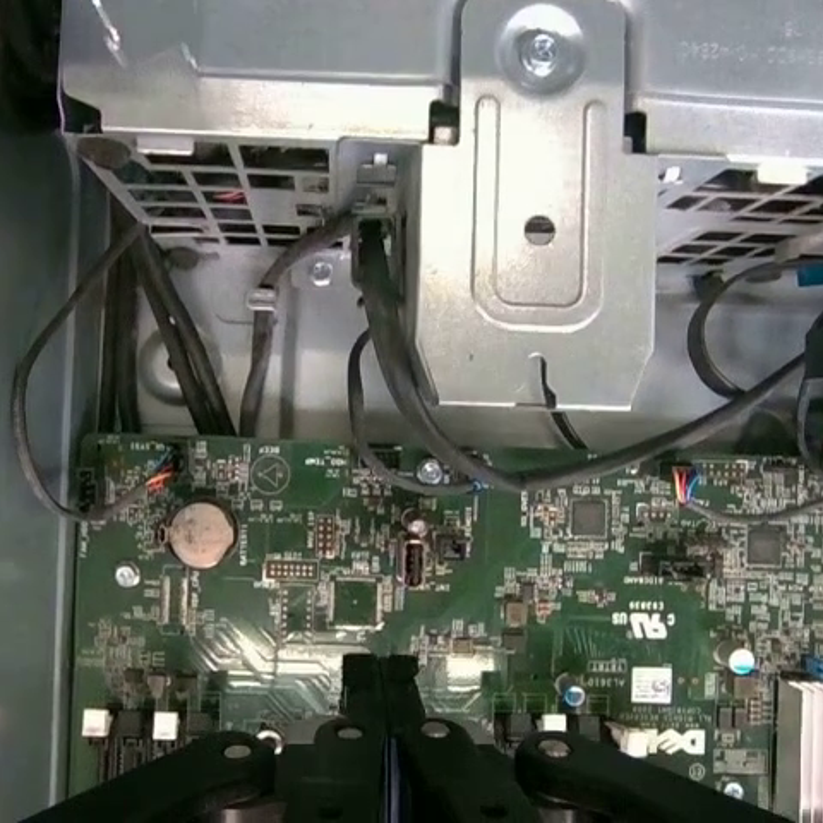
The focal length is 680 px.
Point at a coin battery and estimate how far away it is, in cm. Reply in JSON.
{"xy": [204, 534], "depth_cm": 20.8}
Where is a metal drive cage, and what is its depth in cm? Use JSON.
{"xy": [532, 223], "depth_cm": 13.8}
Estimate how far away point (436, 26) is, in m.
0.136
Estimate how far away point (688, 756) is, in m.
0.217
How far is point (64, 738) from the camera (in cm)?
21.0
